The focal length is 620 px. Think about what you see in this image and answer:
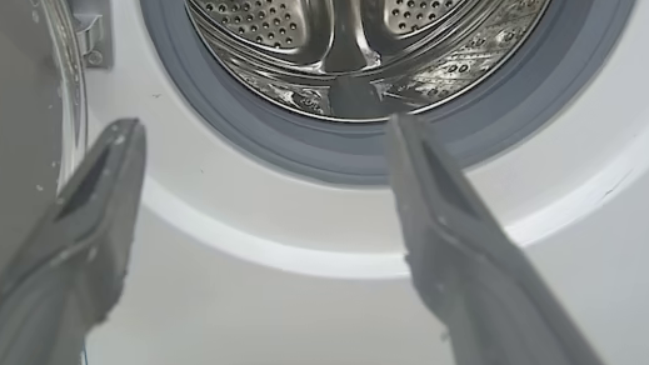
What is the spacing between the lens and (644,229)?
52.1 cm

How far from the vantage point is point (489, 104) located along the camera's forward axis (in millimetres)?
487

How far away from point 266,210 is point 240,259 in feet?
0.148

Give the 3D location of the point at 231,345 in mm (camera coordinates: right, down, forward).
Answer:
(-85, 146, 573)

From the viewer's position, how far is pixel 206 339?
0.567m

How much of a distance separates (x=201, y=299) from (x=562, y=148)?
31.9 centimetres

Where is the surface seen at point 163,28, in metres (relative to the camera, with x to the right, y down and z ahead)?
(-0.113, -0.107, 0.413)

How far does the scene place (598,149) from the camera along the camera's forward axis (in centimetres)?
49.5

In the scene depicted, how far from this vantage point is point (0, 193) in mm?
305

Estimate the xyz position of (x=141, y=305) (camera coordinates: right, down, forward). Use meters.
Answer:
(-0.158, 0.105, 0.536)

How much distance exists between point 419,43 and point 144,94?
1.566 ft

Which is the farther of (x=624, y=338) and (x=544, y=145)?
(x=624, y=338)

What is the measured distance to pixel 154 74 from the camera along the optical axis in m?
0.433

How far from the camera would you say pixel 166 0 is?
1.322ft

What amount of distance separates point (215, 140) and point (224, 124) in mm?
17

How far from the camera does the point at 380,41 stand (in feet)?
2.760

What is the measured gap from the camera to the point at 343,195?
0.505 m

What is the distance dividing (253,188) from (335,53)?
1.317 ft

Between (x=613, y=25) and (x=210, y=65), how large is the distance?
0.947ft
